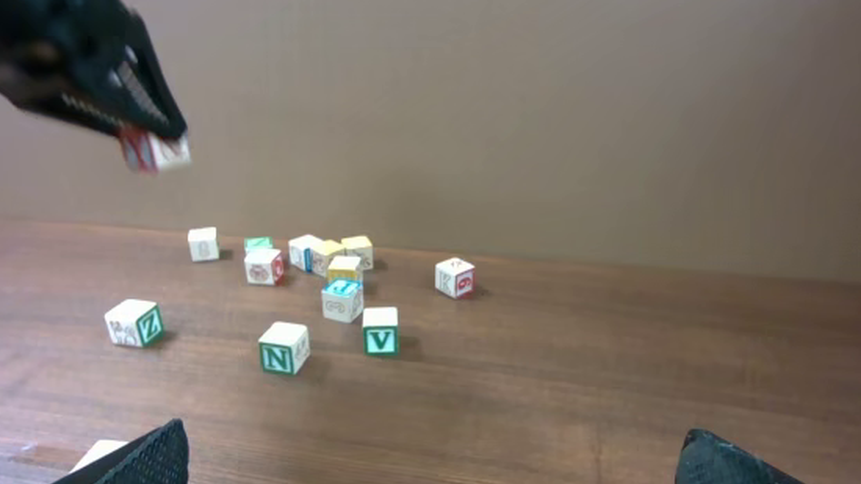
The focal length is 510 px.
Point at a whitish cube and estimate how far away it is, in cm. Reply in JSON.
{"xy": [342, 292], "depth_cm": 48.3}
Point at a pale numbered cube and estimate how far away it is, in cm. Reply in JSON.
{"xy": [381, 329], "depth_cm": 43.3}
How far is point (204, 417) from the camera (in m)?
0.367
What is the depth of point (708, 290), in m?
0.559
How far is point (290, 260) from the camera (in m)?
0.610
